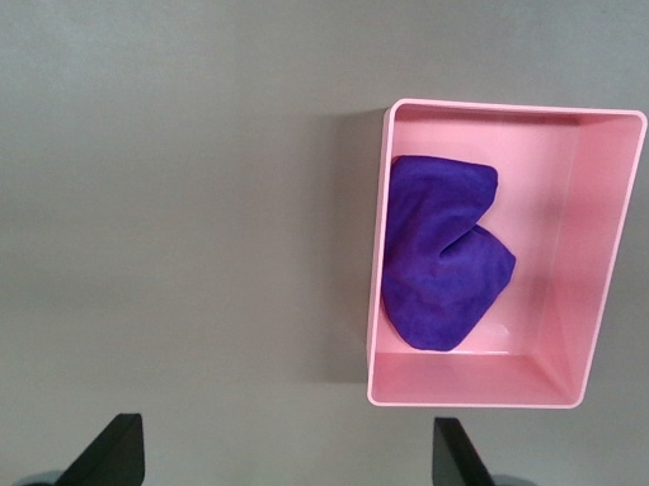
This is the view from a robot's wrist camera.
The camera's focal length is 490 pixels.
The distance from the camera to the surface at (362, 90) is 532 millimeters.
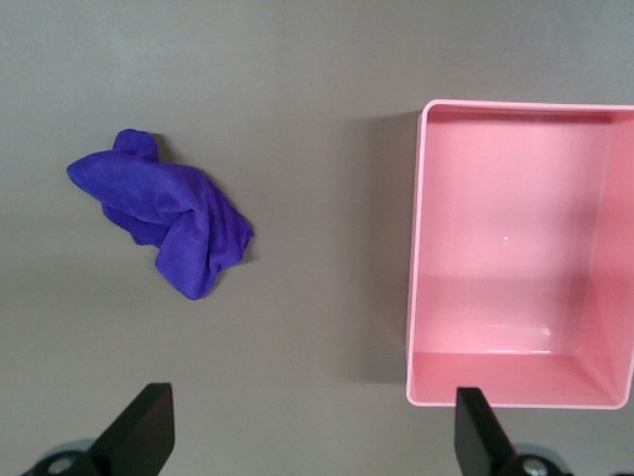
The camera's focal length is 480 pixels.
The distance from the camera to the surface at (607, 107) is 438 millimeters.
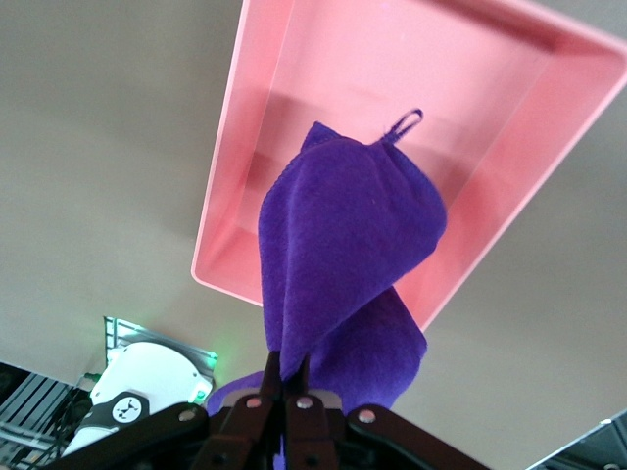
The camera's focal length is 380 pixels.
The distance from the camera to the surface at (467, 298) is 477 millimeters.
